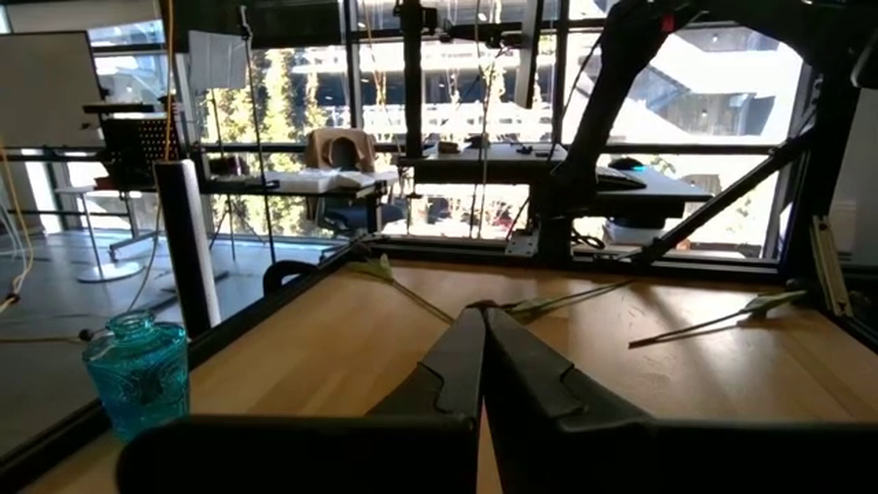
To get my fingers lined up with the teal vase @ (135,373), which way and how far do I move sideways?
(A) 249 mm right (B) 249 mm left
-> B
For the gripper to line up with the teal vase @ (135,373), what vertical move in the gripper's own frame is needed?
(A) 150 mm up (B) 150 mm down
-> B
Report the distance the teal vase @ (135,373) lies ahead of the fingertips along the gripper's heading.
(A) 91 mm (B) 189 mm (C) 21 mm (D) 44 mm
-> B
